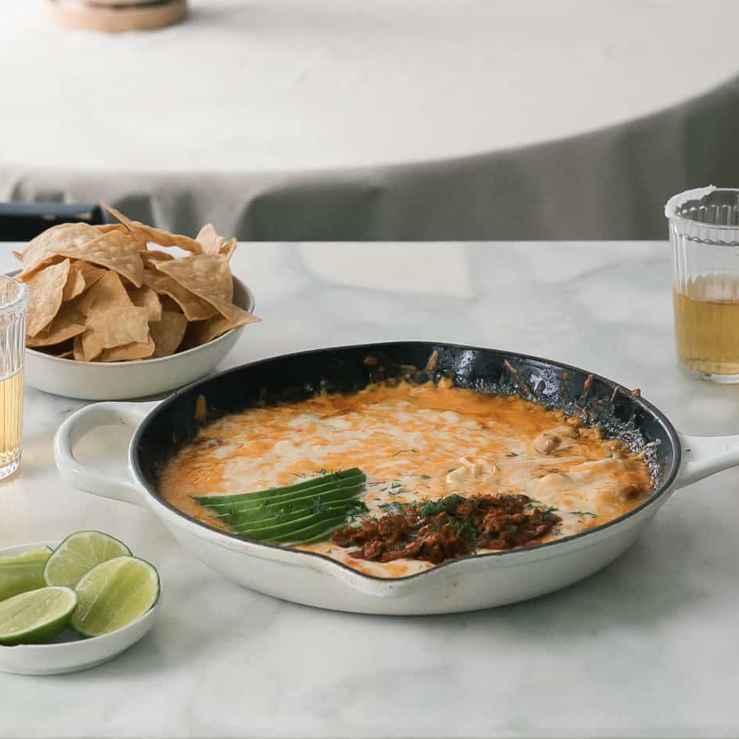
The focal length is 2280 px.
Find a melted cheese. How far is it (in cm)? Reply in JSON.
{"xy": [414, 454], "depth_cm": 119.0}
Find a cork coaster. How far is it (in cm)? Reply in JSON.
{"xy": [116, 12], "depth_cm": 227.6}
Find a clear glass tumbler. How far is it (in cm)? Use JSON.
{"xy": [726, 280], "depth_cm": 132.8}
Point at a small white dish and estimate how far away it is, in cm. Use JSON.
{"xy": [137, 369], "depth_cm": 127.5}
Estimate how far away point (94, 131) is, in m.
1.96
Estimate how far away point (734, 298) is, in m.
1.33
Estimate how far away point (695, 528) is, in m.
1.17
